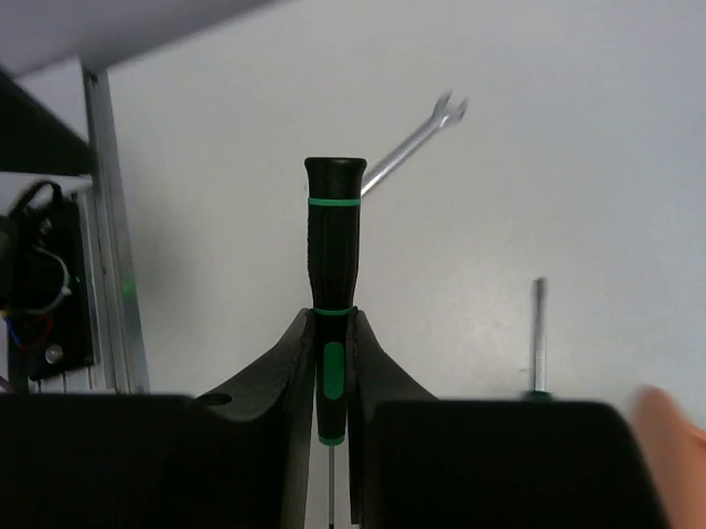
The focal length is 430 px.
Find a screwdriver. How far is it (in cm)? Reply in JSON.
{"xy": [334, 176], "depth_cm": 12.4}
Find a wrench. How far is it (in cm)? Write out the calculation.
Location: (445, 115)
Opposite edges: (369, 191), (453, 106)
Apparent size = √((453 - 369)² + (191 - 106)²) = 120 px
Actual size ≈ 13.4 cm
Distance = focal length × actual size / apparent size = 430 × 13.4 / 120 = 48.0 cm
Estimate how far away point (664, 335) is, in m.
0.379
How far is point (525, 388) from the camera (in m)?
0.387
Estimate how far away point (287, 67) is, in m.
0.523
